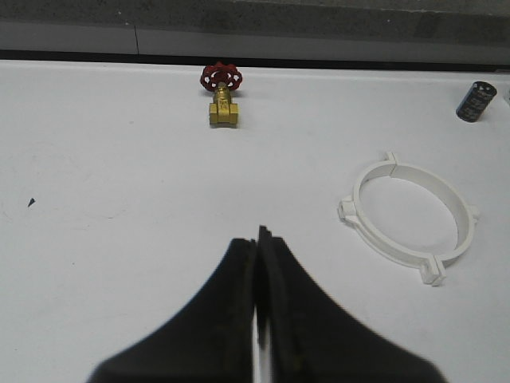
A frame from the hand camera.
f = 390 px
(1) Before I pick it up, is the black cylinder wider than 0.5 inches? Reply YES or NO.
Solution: YES.
